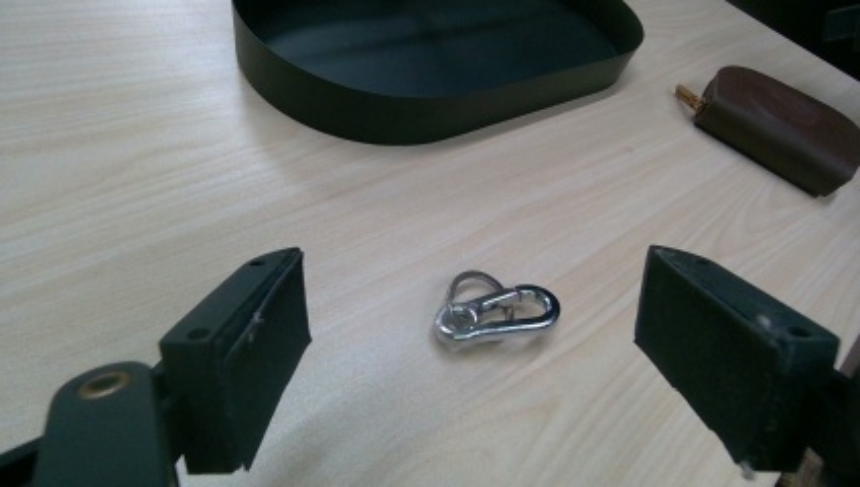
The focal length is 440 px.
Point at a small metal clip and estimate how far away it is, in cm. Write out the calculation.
Pixel: (463, 327)
Endpoints: (438, 312), (552, 295)
Apparent size = sqrt((552 - 438)**2 + (312 - 295)**2) = 115 px
Real size ~ 4.6 cm
Distance from the camera = focal length * real size / apparent size = 440 * 4.6 / 115 = 17.6 cm
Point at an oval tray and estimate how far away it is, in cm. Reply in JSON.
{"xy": [390, 72], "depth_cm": 26.0}
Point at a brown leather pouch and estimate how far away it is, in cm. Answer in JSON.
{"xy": [792, 134], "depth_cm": 28.5}
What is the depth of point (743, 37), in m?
0.456
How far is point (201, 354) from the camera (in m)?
0.063
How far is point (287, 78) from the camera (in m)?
0.200
